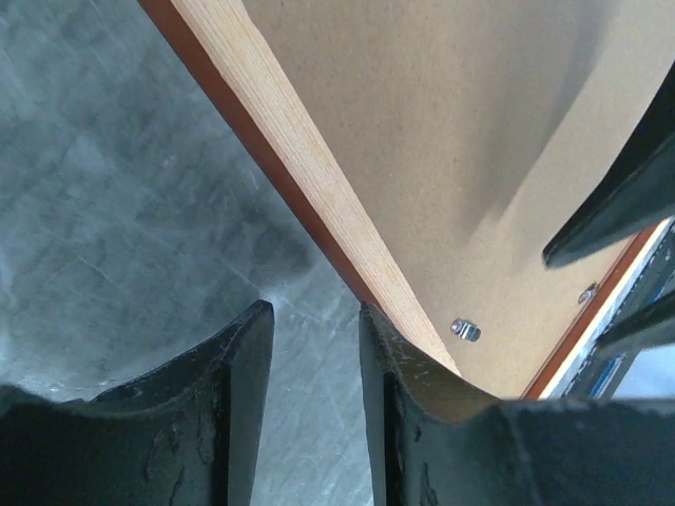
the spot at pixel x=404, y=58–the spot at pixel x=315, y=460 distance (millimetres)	168
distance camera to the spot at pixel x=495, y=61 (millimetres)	174
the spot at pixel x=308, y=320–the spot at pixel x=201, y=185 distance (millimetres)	68
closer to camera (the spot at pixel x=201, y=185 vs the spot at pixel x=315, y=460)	spot at pixel x=201, y=185
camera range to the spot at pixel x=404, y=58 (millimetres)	147
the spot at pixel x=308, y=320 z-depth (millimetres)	172
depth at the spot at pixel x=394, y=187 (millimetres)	163
